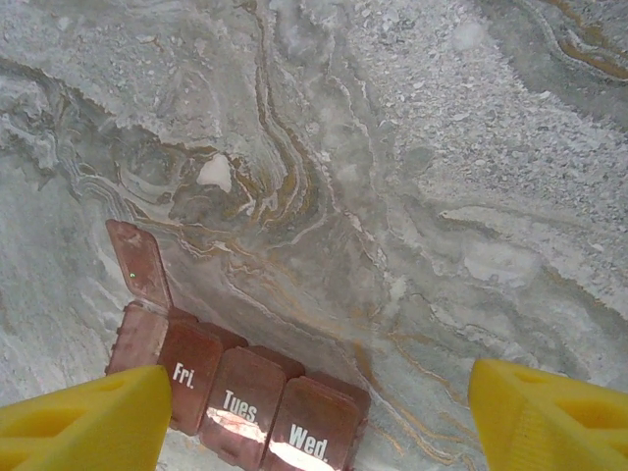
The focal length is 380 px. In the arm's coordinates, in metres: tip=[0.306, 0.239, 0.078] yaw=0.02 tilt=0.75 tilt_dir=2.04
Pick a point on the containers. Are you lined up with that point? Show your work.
Containers: at (245, 403)
Where the gripper would land if lowered vertically: (378, 358)
Error right in the image: about -0.044 m
Error up in the image: about -0.014 m
Image right, in the arm's axes = (cos(yaw), sin(yaw)) = (cos(0.02), sin(0.02)) = (1.000, 0.020)
Image up, in the arm's axes = (-sin(yaw), cos(yaw)) = (-0.020, 1.000)
Move = error right * image right + error up * image up = -0.044 * (1.000, 0.020) + (-0.014) * (-0.020, 1.000) = (-0.044, -0.015) m
New position = tip + move = (0.306, 0.239) + (-0.044, -0.015) = (0.262, 0.224) m
Distance to move = sqrt((-0.044)^2 + (-0.015)^2) = 0.046 m
Lined up (within 0.02 m)? 0.046 >= 0.02, so no
